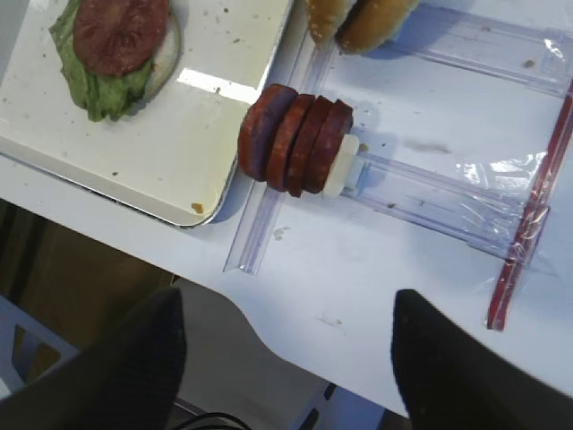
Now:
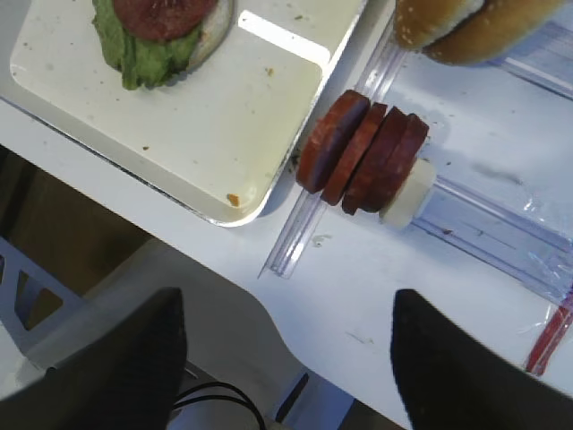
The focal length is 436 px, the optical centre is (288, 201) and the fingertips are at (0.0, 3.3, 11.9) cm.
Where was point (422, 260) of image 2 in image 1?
[373, 236]
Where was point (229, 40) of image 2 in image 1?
[179, 68]
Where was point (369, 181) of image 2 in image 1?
[303, 158]
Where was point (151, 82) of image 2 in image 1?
[114, 113]
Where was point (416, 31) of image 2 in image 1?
[321, 24]
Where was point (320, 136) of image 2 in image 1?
[251, 121]
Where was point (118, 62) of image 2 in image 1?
[84, 100]
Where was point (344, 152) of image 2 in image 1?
[277, 135]
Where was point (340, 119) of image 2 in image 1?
[267, 105]
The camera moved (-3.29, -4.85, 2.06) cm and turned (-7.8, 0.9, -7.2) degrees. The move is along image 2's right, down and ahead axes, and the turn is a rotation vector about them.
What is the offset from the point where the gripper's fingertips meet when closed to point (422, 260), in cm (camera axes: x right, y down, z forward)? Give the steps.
Match in image 1: (373, 236)
Lens distortion: small
Corrected for the turn = (373, 236) rotated by (7.8, -0.9, 7.2) degrees = (364, 187)
Disparity in y = 187 - 260 = -73 px
Pixels from centre = 187 - 201 = -14 px
Depth = (focal length * move down - pixels from centre * move ahead) / disparity = (436 * (-4.85) - (-14) * 2.06) / (-73) = (-2114.6 - (-28.84)) / (-73) = -2085.76 / (-73) = 28.6 cm
Right of the camera = (x - centre x) * depth / focal length = (422 - 288) * 28.6 / 436 = 8.8 cm
Down from the camera = (y - centre y) * depth / focal length = (260 - 201) * 28.6 / 436 = 3.9 cm
Offset = (right, down, depth) - fingertips = (8.8, 3.9, 28.6) - (0.0, 3.3, 11.9) = (8.8, 0.6, 16.7) cm
If I closed now, would that point be between the fingertips? no
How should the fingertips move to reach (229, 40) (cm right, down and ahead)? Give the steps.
Match in image 1: (179, 68)
Lens distortion: small
Corrected for the turn = (179, 68) rotated by (7.8, -0.9, 7.2) degrees = (188, -15)
Disparity in y = -15 - 40 = -55 px
Pixels from centre = -15 - 201 = -216 px
Depth = (focal length * move down - pixels from centre * move ahead) / disparity = (436 * (-4.85) - (-216) * 2.06) / (-55) = (-2114.6 - (-444.96)) / (-55) = -1669.64 / (-55) = 30.4 cm
Right of the camera ~ -4.1 cm
Down from the camera ~ -11.1 cm
Offset = (right, down, depth) - fingertips = (-4.1, -11.1, 30.4) - (0.0, 3.3, 11.9) = (-4.1, -14.4, 18.5) cm
If I closed now, would that point be between the fingertips? no
